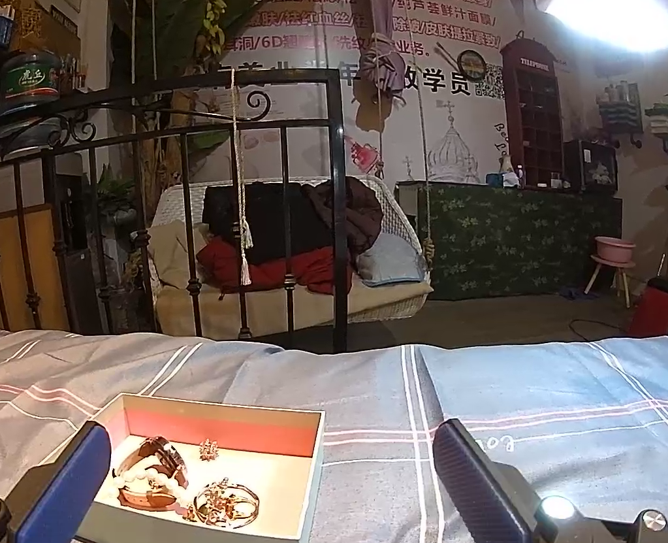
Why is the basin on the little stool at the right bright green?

It's actually pink.

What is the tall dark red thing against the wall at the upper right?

A telephone-booth-shaped shelf unit.

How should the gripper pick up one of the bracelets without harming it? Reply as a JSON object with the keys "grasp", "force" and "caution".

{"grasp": "pinch one side of the band from above", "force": "gentle", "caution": "lift slowly so it doesn't snag on the other jewelry"}

depth check: the spot at (268, 517) beyond the spot at (471, 159)? Answer yes or no.

no

The point seen at (210, 449) is how far from the spot at (164, 3)? Report lengths in metres.

2.06

Assess if the spot at (433, 85) is at a larger distance from the camera than the point seen at (210, 449). Answer yes or no.

yes

